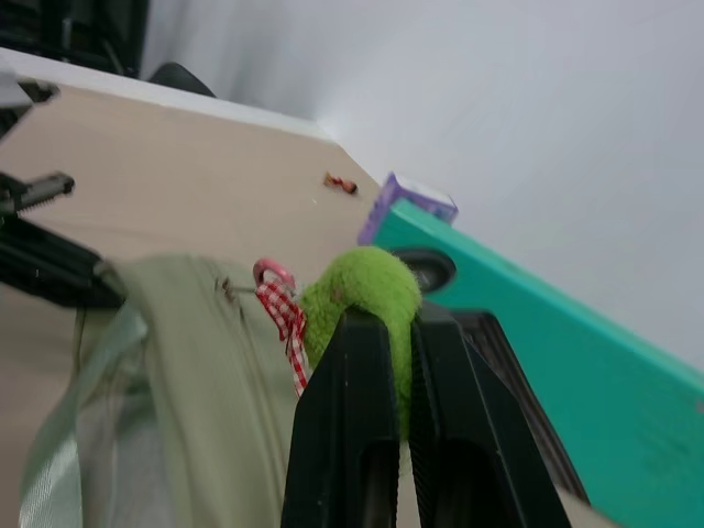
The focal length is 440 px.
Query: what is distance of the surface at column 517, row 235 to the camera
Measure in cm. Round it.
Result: 67 cm
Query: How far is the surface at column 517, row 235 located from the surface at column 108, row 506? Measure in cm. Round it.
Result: 62 cm
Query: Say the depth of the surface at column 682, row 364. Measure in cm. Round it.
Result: 36 cm
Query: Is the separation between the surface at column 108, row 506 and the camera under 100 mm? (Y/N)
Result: N
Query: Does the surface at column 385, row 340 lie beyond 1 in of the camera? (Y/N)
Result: Y
